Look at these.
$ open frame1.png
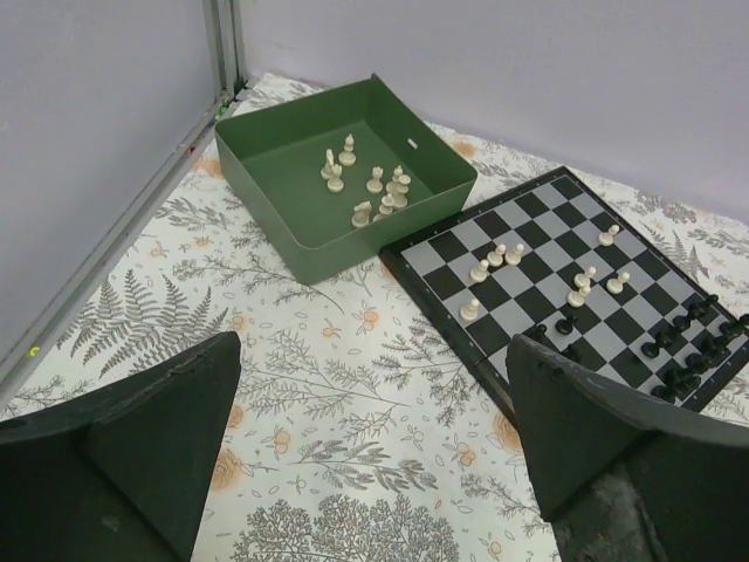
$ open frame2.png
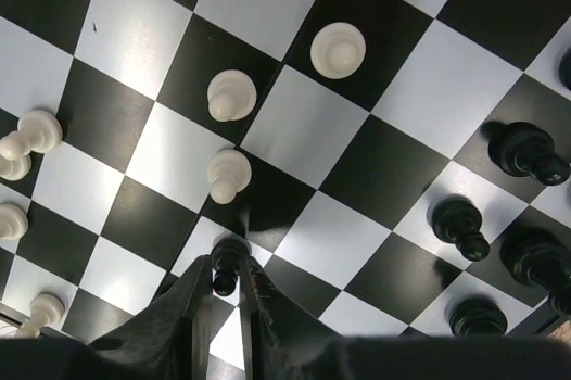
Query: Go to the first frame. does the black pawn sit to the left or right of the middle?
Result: right
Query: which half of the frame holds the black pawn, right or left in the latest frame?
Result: right
